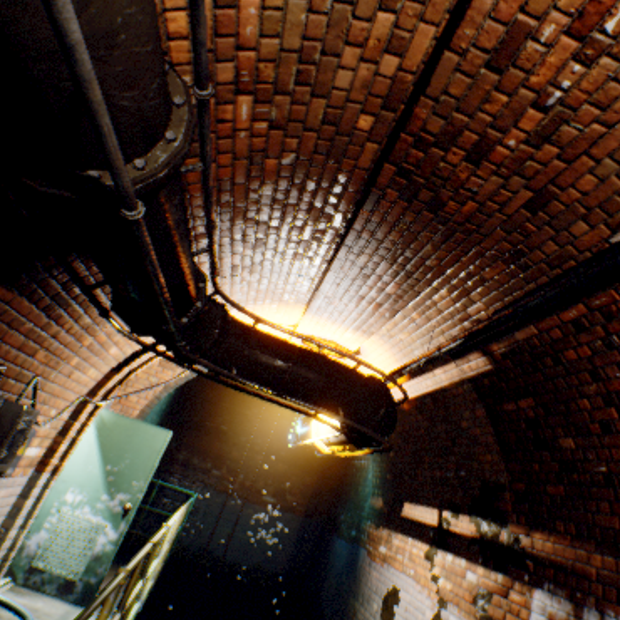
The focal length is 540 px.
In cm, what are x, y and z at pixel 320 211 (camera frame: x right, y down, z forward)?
(11, -75, 401)

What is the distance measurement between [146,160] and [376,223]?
87.5 inches

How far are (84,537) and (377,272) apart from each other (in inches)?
207

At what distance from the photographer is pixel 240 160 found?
3.24 meters

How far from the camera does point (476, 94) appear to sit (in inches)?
89.3

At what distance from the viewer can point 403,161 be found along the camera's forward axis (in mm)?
2942

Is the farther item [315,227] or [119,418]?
[119,418]

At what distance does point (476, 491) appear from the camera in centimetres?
587

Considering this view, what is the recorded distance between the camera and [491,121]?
2380mm

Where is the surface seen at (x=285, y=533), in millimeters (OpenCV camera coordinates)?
(-468, 5489, 14041)

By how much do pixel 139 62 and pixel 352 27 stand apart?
1.19m

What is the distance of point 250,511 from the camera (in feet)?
46.1

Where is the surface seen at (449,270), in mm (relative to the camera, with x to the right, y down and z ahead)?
(1144, -327, 4182)

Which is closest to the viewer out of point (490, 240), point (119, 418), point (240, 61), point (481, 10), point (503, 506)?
point (481, 10)

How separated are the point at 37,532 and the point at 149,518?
6.80 m

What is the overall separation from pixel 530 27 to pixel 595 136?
643 millimetres

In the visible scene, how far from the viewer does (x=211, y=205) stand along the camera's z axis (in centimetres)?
272

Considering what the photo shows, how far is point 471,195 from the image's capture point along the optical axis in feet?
9.76

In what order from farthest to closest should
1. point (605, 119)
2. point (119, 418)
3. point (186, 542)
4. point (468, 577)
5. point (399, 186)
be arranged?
point (186, 542) → point (119, 418) → point (468, 577) → point (399, 186) → point (605, 119)

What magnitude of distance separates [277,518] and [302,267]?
10.5 metres

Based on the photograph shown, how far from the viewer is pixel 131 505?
7.34m

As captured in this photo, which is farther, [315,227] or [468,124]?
[315,227]

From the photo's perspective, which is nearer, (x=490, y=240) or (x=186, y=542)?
(x=490, y=240)
